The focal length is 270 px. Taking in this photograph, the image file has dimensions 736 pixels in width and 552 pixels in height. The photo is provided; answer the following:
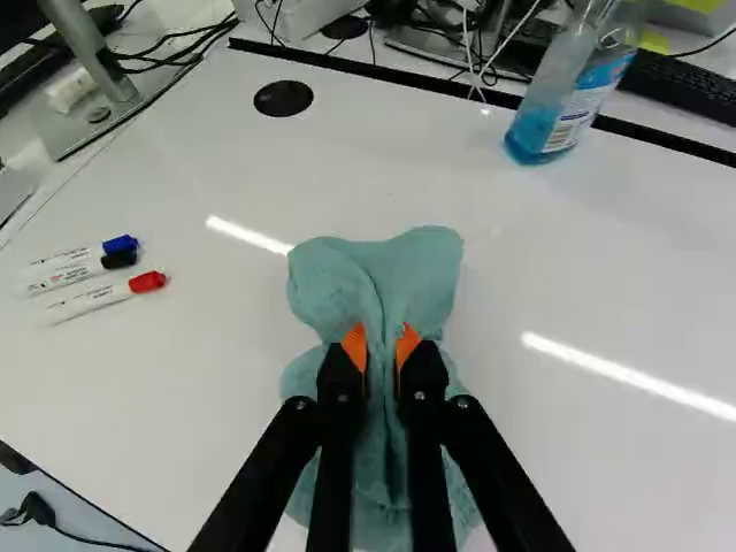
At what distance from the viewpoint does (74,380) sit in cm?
24.3

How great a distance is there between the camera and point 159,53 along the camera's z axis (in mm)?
544

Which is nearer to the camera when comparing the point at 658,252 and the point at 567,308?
the point at 567,308

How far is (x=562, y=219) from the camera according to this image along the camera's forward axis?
0.32 m

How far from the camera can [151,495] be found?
208 millimetres

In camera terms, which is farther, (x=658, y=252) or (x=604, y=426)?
(x=658, y=252)

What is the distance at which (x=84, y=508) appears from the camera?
0.675 feet

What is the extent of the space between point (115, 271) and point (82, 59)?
424 millimetres

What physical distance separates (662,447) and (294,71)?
0.66 metres

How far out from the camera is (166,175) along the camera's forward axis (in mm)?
352

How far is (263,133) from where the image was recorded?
0.39 meters

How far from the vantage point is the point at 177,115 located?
0.40 m

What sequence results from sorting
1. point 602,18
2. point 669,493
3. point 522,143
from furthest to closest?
point 522,143 → point 602,18 → point 669,493

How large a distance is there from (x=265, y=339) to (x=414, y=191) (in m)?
0.24

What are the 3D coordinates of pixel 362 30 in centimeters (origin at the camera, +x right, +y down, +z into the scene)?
(-2.7, -46.3, 48.7)

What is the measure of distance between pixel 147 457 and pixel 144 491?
0.03 metres

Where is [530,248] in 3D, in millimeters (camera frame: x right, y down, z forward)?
(171, -42, 306)
